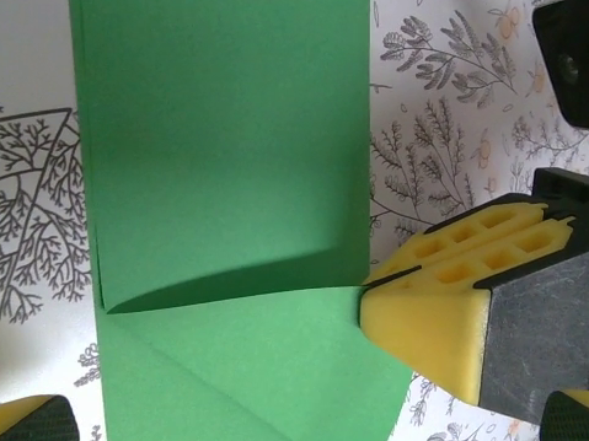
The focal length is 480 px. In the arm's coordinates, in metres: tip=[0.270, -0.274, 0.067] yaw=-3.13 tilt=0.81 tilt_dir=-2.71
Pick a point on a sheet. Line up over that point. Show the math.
Sheet: at (226, 129)
Spot straight below the gripper: (175, 346)
Error right in the image ≈ 0.019 m
Error up in the image ≈ 0.059 m
Image right, in the arm's axes = (cos(yaw), sin(yaw)) = (cos(-3.13), sin(-3.13)) = (-1.000, -0.012)
Image up, in the arm's axes = (-sin(yaw), cos(yaw)) = (0.012, -1.000)
Move = error right * image right + error up * image up = 0.019 * (-1.000, -0.012) + 0.059 * (0.012, -1.000) = (-0.018, -0.059) m
Goal = tip + move = (0.270, -0.274) + (-0.018, -0.059) = (0.252, -0.333) m
Distance to move = sqrt((-0.018)^2 + (-0.059)^2) = 0.062 m
Lined up before moving (within 0.02 m)? 0.062 >= 0.02, so no
